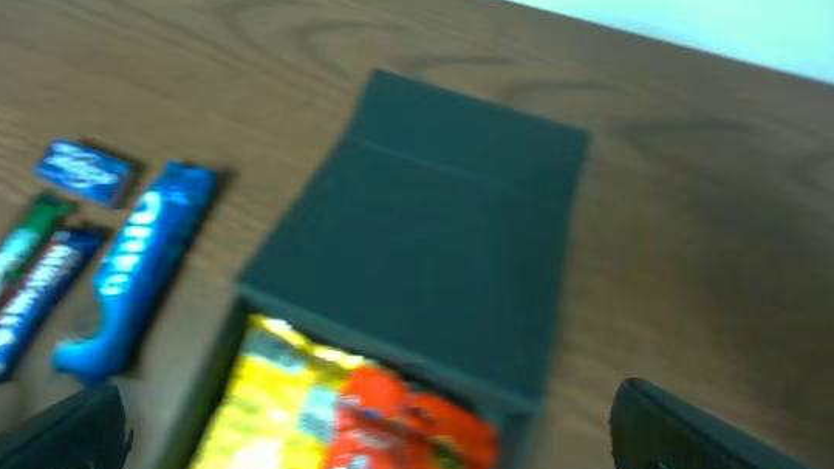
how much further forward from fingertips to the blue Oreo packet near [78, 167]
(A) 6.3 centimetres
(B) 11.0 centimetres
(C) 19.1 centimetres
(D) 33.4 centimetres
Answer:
(D)
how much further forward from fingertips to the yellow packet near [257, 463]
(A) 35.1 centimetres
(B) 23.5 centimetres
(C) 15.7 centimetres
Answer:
(C)
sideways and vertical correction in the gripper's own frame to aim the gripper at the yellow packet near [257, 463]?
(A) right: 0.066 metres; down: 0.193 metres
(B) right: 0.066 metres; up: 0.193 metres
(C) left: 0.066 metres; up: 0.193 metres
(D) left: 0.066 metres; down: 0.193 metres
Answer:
(D)
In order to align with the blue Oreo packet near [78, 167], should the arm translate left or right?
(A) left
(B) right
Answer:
(A)
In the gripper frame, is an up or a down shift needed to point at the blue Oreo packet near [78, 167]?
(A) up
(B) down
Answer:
(B)
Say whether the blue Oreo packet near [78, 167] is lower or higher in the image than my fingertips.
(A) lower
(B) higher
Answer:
(B)
